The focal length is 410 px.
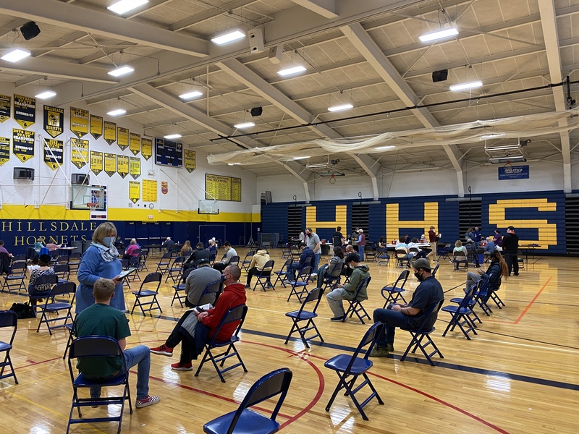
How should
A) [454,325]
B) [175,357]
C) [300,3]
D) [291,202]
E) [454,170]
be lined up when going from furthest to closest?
[291,202], [454,170], [300,3], [454,325], [175,357]

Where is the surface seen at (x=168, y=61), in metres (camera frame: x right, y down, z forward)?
(-4.02, -5.15, 13.50)

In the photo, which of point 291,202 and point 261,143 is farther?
point 291,202

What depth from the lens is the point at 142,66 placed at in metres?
14.2

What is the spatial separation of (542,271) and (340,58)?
10.3 metres

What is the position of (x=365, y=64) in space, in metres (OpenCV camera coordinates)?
(2.55, -5.13, 13.70)

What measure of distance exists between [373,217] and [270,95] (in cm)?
1169

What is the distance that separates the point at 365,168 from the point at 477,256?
9.79 m

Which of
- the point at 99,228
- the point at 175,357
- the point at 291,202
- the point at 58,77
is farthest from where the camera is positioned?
the point at 291,202

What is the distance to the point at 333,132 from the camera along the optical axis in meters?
19.9

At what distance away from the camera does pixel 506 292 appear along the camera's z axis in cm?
1002

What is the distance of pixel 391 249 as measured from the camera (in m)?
23.6

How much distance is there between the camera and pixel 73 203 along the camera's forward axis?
59.9 ft

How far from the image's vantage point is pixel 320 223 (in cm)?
2653

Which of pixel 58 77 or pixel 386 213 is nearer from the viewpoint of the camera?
pixel 58 77

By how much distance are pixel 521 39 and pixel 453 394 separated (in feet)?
37.7

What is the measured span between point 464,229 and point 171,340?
67.6 ft

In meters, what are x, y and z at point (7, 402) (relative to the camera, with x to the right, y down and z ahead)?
(-2.66, 1.75, 3.84)

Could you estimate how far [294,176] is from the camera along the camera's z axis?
26750 millimetres

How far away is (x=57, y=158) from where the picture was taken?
17781 mm

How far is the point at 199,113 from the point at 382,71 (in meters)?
9.38

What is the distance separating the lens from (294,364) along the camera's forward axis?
16.3ft

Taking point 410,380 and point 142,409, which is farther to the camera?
point 410,380
